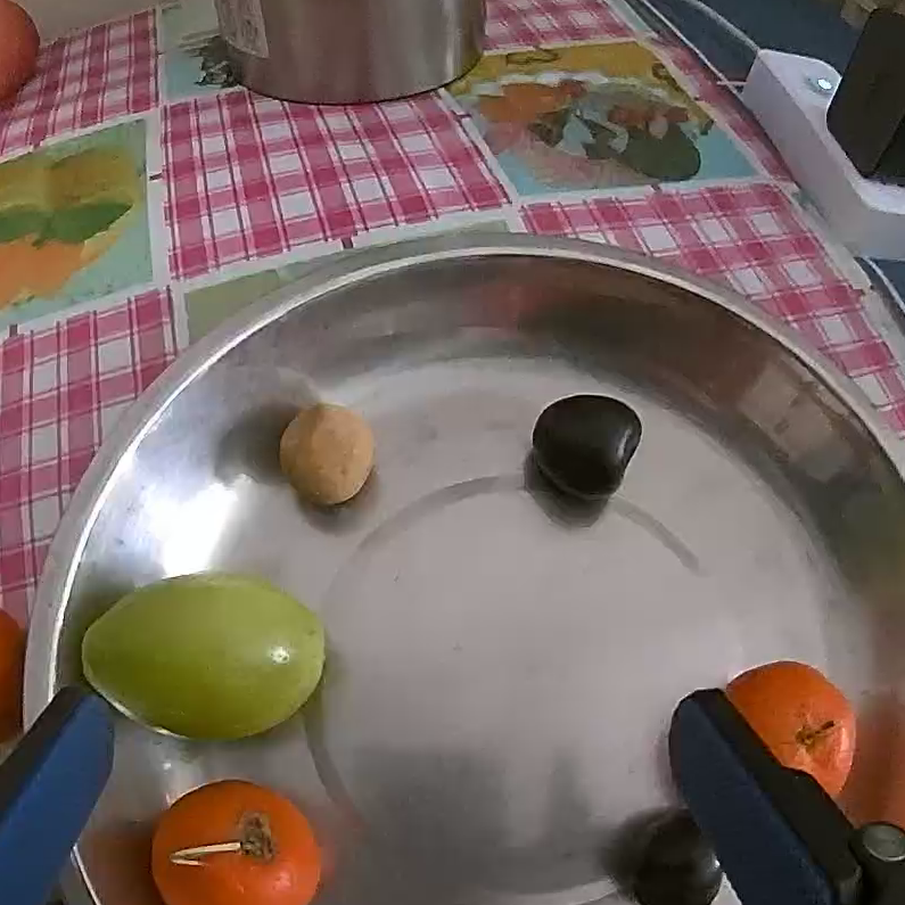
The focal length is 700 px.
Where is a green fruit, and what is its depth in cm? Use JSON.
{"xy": [207, 657], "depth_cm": 14.0}
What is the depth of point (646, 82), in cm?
27.2
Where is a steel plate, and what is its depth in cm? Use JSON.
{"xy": [502, 263], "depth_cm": 18.6}
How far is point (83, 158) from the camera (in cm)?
26.2
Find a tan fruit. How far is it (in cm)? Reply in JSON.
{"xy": [326, 453], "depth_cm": 17.5}
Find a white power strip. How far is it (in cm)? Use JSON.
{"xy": [839, 156], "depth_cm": 21.6}
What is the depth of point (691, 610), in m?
0.175
